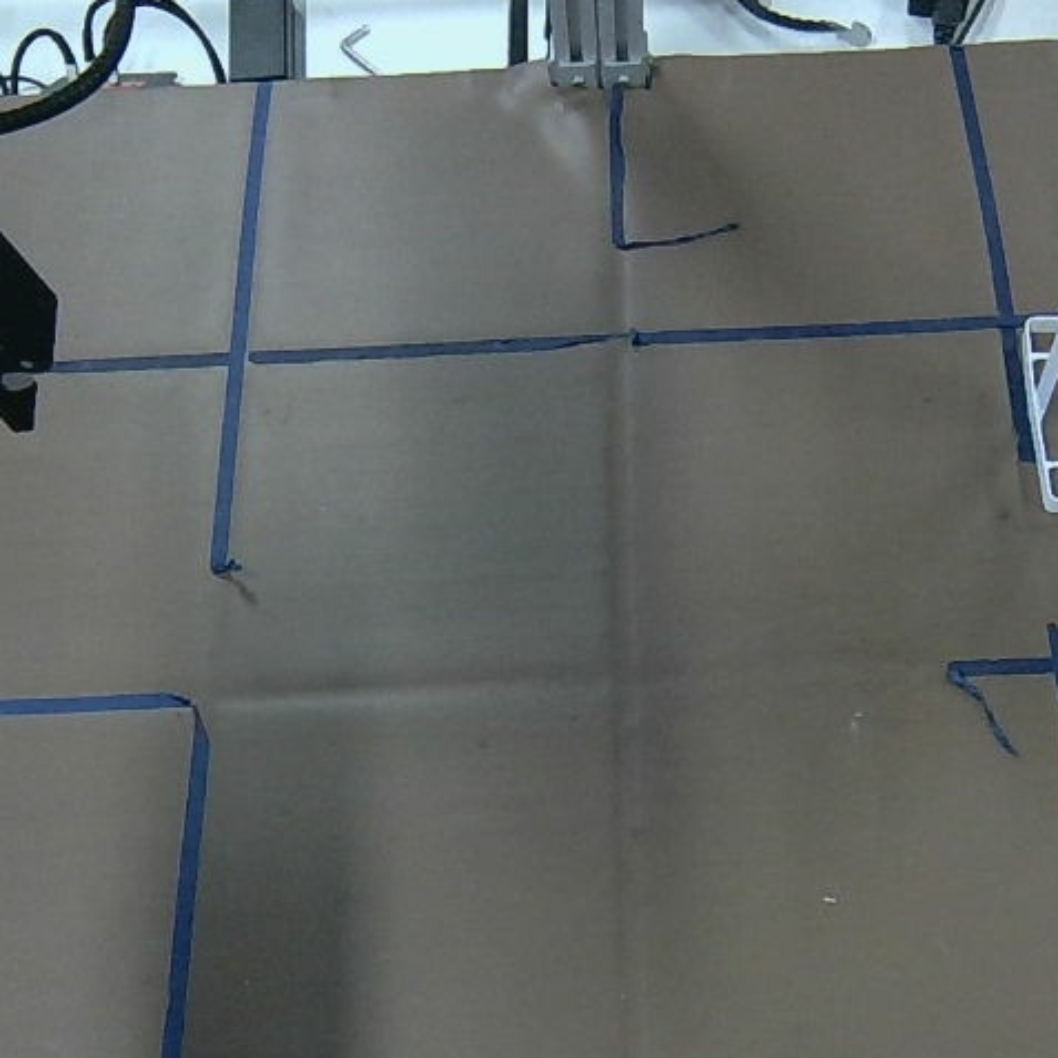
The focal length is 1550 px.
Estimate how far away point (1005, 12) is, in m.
1.18
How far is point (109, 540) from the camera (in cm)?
94.5
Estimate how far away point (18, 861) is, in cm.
86.3
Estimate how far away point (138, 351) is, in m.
1.00
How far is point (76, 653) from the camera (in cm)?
91.2
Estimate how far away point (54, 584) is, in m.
0.94
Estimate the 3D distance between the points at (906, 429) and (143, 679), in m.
0.48
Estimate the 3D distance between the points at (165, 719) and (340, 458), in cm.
19.5
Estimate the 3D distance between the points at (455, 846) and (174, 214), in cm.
49.9
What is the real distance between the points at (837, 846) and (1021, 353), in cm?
34.3
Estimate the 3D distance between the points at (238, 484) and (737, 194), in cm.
38.3
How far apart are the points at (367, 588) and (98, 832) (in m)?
0.21
